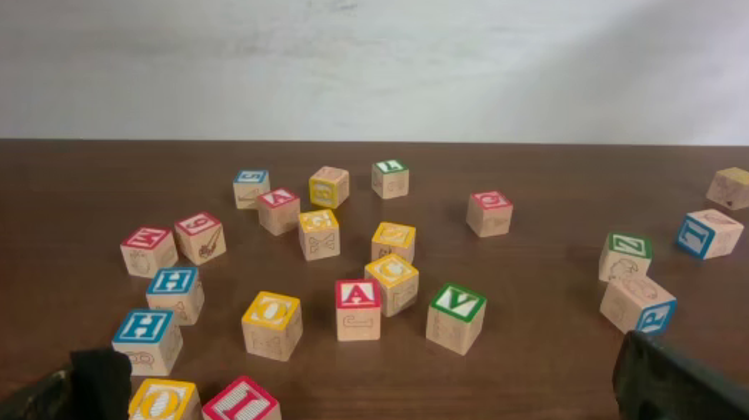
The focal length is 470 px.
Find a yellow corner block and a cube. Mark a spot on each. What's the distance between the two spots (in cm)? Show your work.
Yellow corner block: pixel (162, 397), depth ≈ 24.8 cm
Cube: pixel (708, 232), depth ≈ 39.0 cm
Offset in the image plane ≈ 41.1 cm
Depth offset = 39.0 - 24.8 = 14.2 cm
Distance = √(offset in the image plane² + depth offset²) = √(41.1² + 14.2²) = 43.5 cm
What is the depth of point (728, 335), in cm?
32.5
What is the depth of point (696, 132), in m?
0.600
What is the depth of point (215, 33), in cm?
55.5
